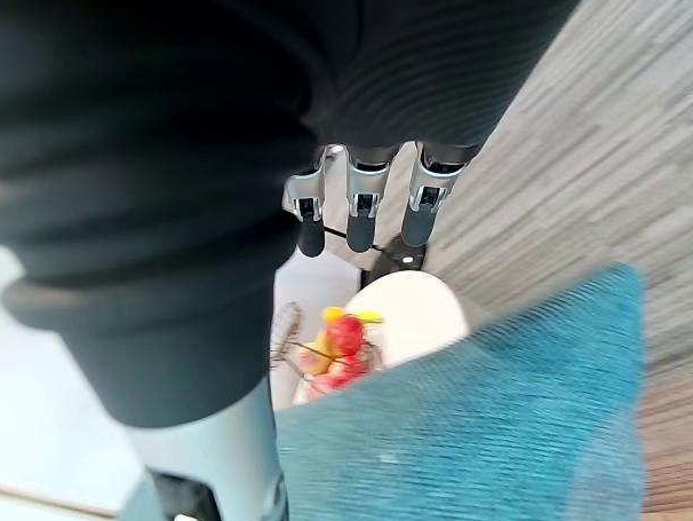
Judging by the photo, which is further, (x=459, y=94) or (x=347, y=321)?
(x=347, y=321)

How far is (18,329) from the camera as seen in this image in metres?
0.75

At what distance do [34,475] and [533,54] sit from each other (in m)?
0.97

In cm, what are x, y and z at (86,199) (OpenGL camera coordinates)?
(-3.5, 0.8, -4.5)

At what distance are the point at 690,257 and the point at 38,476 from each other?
4.141 ft

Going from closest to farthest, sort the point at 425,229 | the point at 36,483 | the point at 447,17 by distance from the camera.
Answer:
the point at 447,17 → the point at 425,229 → the point at 36,483

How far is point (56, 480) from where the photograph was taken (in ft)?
2.10

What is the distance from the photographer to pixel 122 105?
4.3 centimetres

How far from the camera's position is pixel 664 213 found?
65.5cm

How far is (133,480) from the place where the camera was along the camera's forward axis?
2.314ft

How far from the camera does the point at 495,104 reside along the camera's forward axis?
8.1 cm

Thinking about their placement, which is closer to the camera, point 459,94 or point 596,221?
point 459,94

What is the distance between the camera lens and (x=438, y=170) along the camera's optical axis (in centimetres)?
13.7

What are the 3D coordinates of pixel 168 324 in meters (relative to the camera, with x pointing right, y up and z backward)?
(-0.028, -0.010, -0.054)

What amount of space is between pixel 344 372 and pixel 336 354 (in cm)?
4.0

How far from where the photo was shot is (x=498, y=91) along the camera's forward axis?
7.8cm

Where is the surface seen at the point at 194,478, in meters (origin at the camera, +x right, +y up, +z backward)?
(-0.031, -0.044, -0.068)

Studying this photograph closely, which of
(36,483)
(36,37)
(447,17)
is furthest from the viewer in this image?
(36,483)

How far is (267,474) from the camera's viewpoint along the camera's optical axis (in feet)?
0.25

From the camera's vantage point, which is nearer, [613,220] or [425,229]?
[425,229]

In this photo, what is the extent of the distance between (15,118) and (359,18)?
0.166 feet
